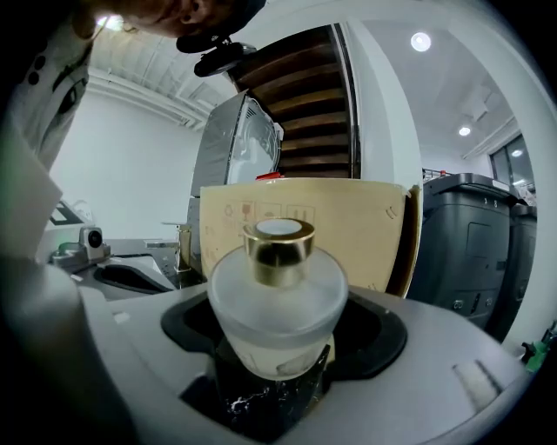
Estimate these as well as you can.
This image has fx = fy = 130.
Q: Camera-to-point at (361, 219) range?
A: ~17.7 centimeters
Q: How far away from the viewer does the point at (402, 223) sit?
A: ~15.5 centimeters
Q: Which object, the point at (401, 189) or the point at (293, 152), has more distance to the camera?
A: the point at (293, 152)
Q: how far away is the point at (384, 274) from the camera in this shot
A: ~16.7 centimeters
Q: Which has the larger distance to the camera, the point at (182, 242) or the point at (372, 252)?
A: the point at (182, 242)
